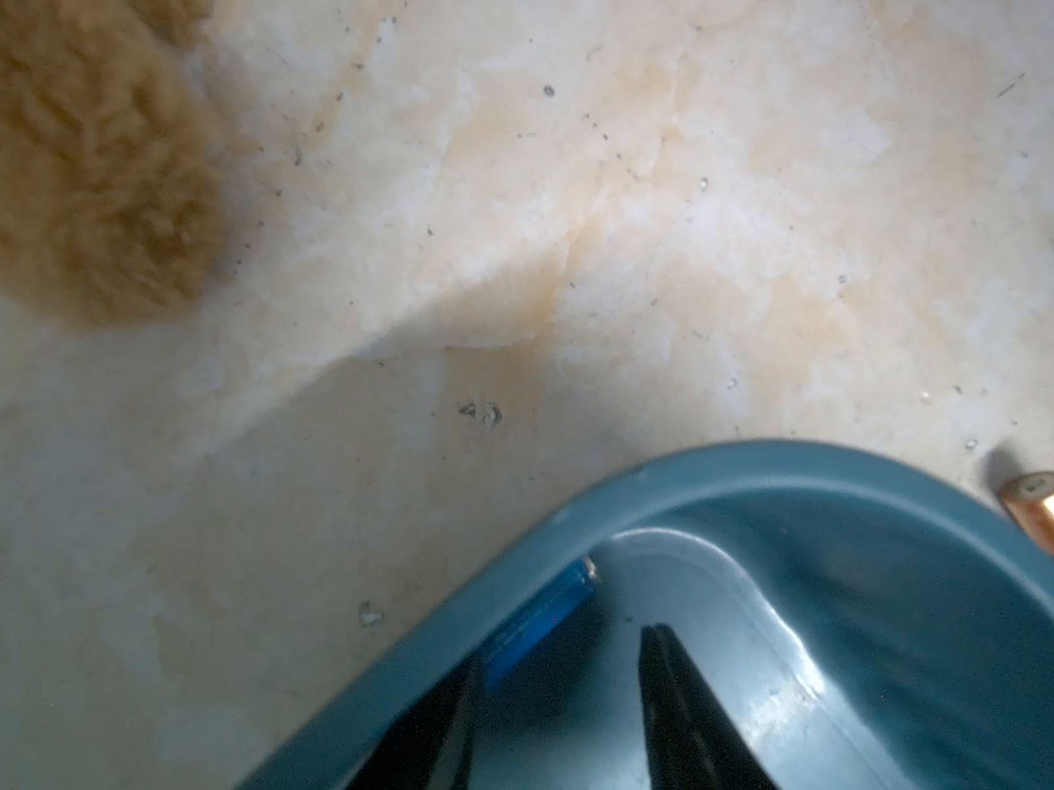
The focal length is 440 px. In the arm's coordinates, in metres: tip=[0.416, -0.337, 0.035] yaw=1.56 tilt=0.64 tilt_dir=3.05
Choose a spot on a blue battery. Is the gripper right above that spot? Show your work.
Blue battery: at (539, 623)
Going straight down, the gripper lands at: (572, 627)
Offset right in the picture ≈ -0.008 m
Offset up in the picture ≈ 0.002 m
Picture right, in the arm's axes = (cos(yaw), sin(yaw)) = (cos(1.56), sin(1.56)) = (0.011, 1.000)
Picture up, in the arm's axes = (-sin(yaw), cos(yaw)) = (-1.000, 0.011)
Move = offset right × picture right + offset up × picture up = -0.008 × (0.011, 1.000) + 0.002 × (-1.000, 0.011) = (-0.002, -0.008) m
Goal = tip + move = (0.416, -0.337) + (-0.002, -0.008) = (0.414, -0.345) m
Distance to move = √((-0.002)² + (-0.008)²) = 0.008 m
Lined up (within 0.02 m)? 0.008 < 0.02, so yes
